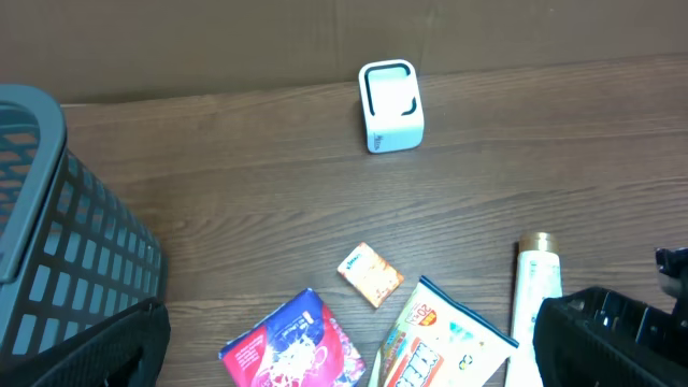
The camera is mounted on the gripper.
(1) Is the spot at (500, 112) or is the spot at (589, 310) the farther one from the camera? Tell me briefly.
Solution: The spot at (500, 112).
(2) Distance of the spot at (605, 79) from the lens? I need it in meters. Round it. Answer in a sentence.
Solution: The spot at (605, 79) sits about 0.63 metres away.
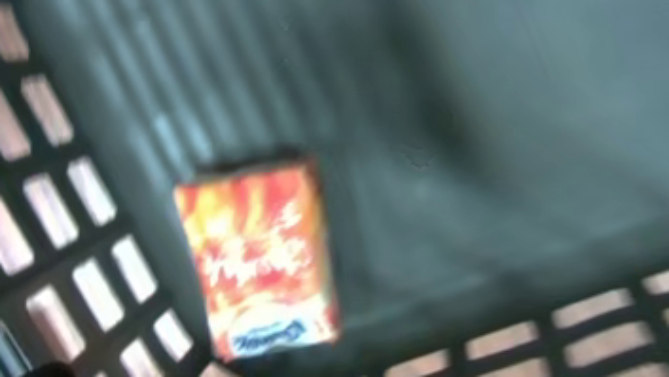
(3) Distance of the spot at (524, 53) from the lens? I need it in meters. Round it. Answer in a sentence.
Solution: The spot at (524, 53) sits about 0.23 metres away.
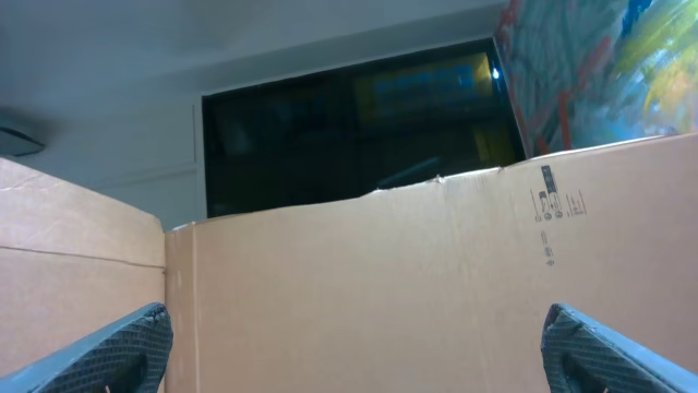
(4) Distance of the spot at (419, 290) from the lens? I need it in meters. Round it. Answer in a sentence.
Solution: The spot at (419, 290) sits about 0.81 metres away.
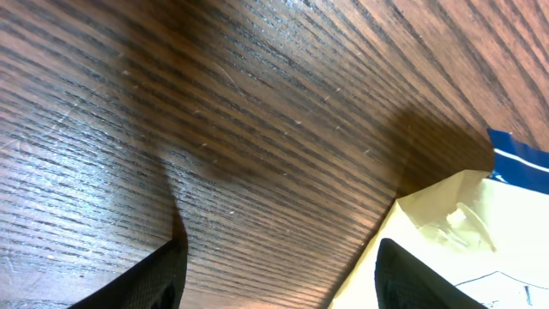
(5) Distance of the spot at (35, 174) from the lens? I need it in meters. Round it. Answer in a sentence.
Solution: The spot at (35, 174) sits about 0.07 metres away.
